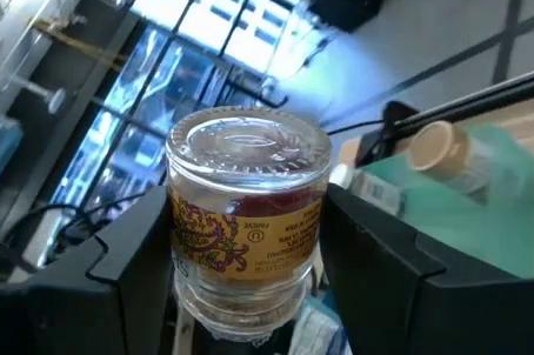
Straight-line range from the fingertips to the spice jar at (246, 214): 1 inch.
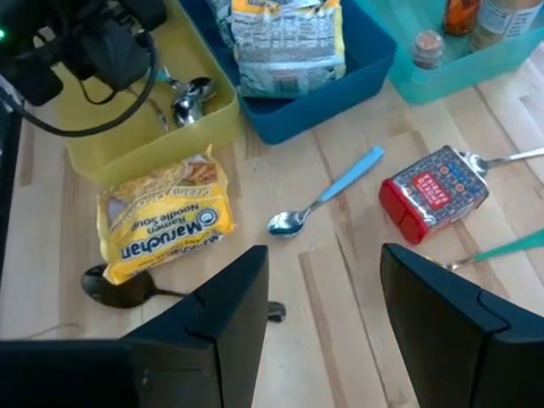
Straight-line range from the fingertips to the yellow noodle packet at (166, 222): 11 inches.
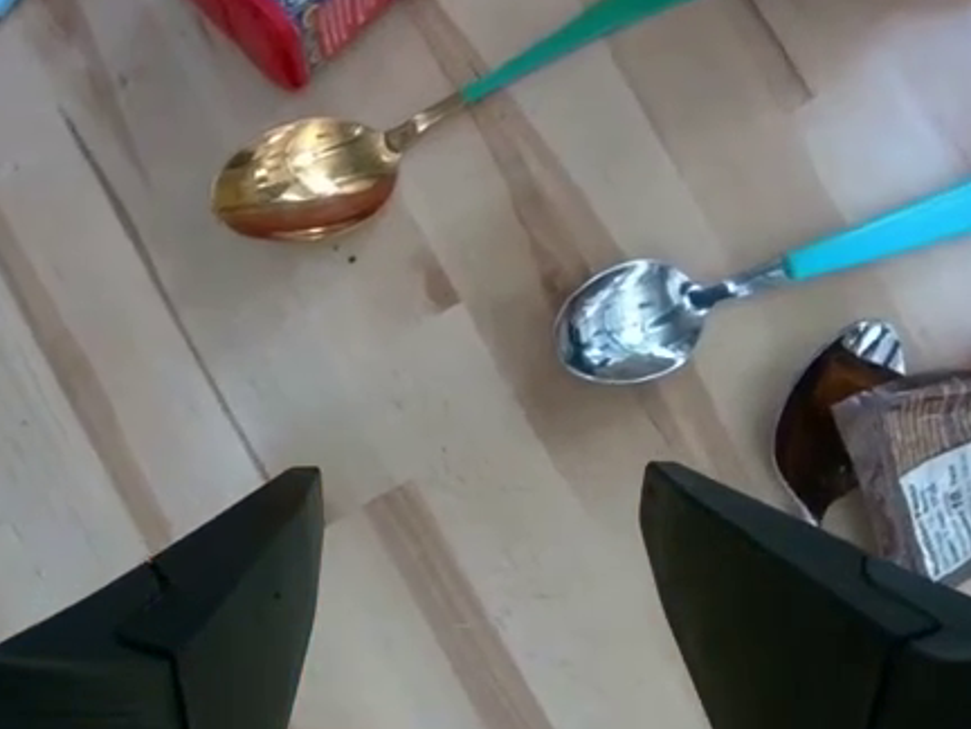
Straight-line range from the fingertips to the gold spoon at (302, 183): 6 inches.
